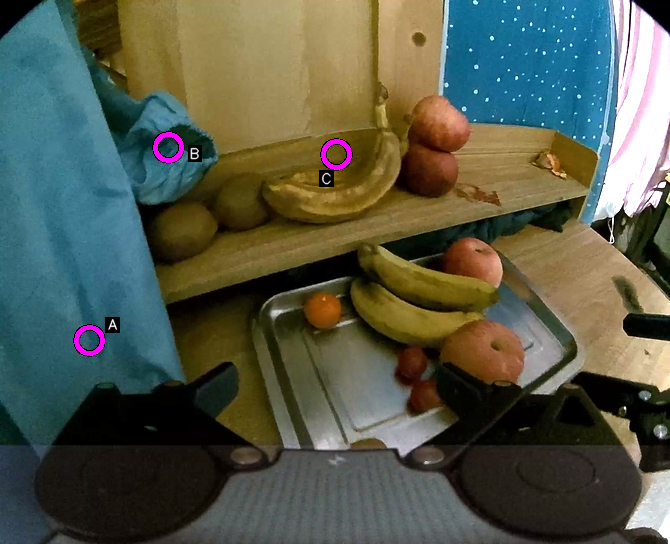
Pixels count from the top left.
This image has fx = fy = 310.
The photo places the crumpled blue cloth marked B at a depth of 0.207 metres.
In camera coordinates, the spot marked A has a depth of 0.141 metres.
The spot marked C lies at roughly 0.311 metres from the camera.
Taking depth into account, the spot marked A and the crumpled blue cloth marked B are 0.162 metres apart.
